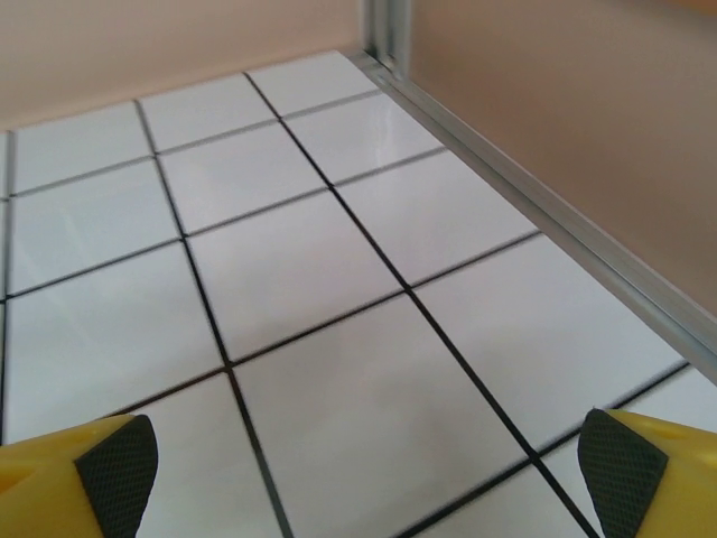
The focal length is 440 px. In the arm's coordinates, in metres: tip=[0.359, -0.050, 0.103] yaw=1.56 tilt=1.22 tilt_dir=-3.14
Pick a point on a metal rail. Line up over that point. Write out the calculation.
Metal rail: pixel (538, 213)
Spot straight below the gripper: below the image
Error right in the image: about 0.108 m
Error up in the image: about 0.183 m
Image right, in the arm's axes = (cos(yaw), sin(yaw)) = (cos(1.56), sin(1.56)) = (0.011, 1.000)
Image up, in the arm's axes = (-sin(yaw), cos(yaw)) = (-1.000, 0.011)
Move = error right * image right + error up * image up = 0.108 * (0.011, 1.000) + 0.183 * (-1.000, 0.011) = (-0.182, 0.110) m
New position = tip + move = (0.359, -0.050) + (-0.182, 0.110) = (0.177, 0.060) m
Distance to move = sqrt((-0.182)^2 + 0.110^2) = 0.213 m
Already lined up (within 0.02 m)? 0.213 >= 0.02, so no
